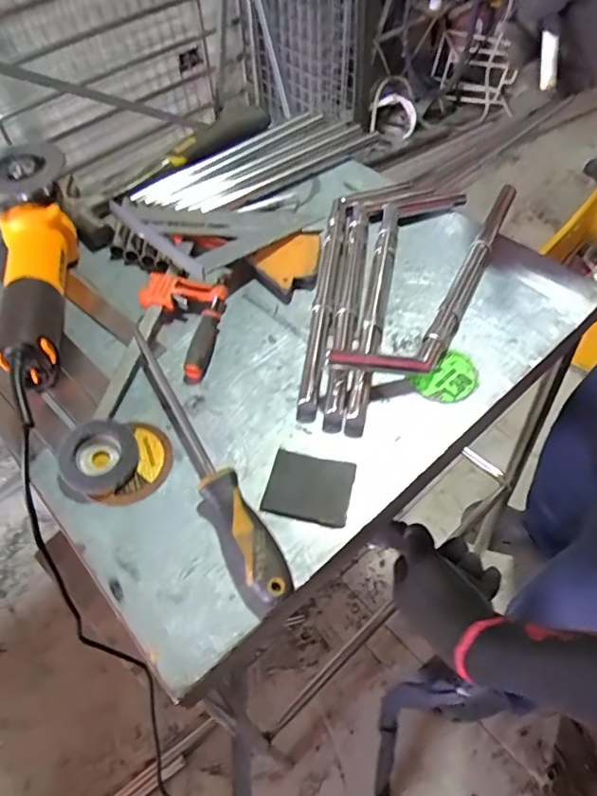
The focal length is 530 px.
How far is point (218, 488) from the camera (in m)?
0.443
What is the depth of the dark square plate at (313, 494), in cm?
44.3
